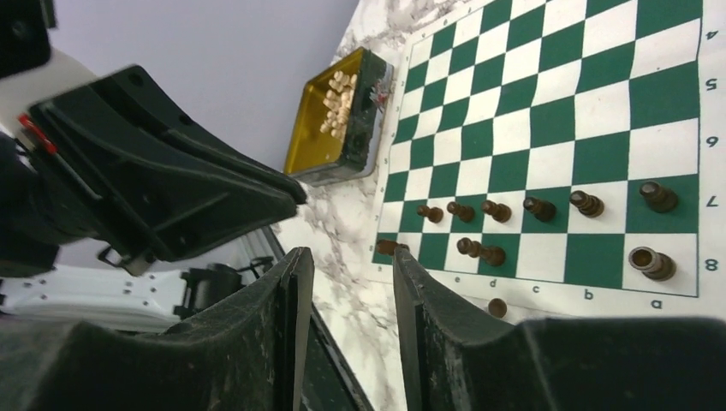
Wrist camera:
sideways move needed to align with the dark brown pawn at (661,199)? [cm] The lateral offset of the dark brown pawn at (661,199) from the gripper fingertips is 18.3 cm right.
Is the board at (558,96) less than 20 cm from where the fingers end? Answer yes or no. No.
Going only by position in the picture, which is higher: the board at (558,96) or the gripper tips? The board at (558,96) is higher in the picture.
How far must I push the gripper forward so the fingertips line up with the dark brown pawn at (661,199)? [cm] The axial distance from the jaws to the dark brown pawn at (661,199) is 6.3 cm.
